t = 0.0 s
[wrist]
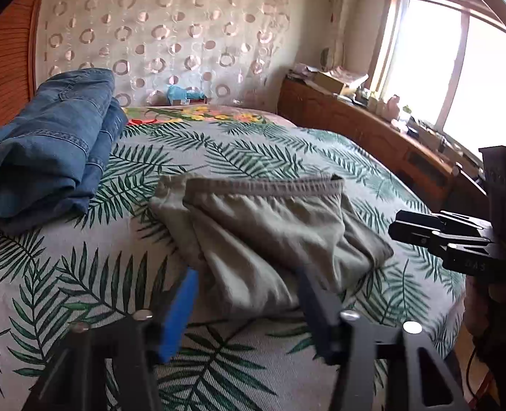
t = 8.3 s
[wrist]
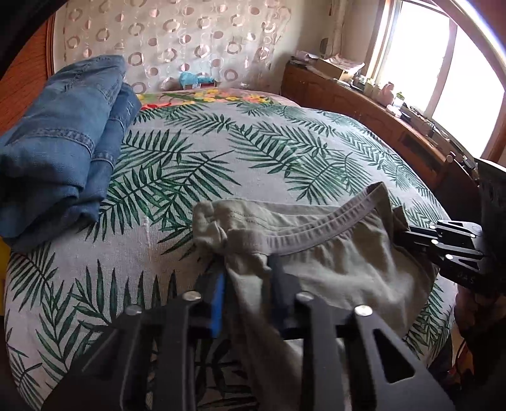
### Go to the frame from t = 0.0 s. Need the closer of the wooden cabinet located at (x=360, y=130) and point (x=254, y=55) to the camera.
wooden cabinet located at (x=360, y=130)

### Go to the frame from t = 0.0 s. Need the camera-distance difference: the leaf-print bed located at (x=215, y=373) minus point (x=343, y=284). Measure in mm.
-54

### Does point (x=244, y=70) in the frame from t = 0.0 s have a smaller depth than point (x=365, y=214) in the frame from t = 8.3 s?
no

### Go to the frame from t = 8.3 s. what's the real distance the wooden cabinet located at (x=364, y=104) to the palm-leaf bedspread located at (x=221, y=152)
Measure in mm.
1431

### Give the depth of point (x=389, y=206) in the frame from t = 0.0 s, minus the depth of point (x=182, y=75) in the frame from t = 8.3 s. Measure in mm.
-1106

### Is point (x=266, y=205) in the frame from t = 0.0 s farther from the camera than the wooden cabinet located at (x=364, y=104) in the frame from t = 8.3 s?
no

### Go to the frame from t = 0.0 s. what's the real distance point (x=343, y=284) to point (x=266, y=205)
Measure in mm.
86

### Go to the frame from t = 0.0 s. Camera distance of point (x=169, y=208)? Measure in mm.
177

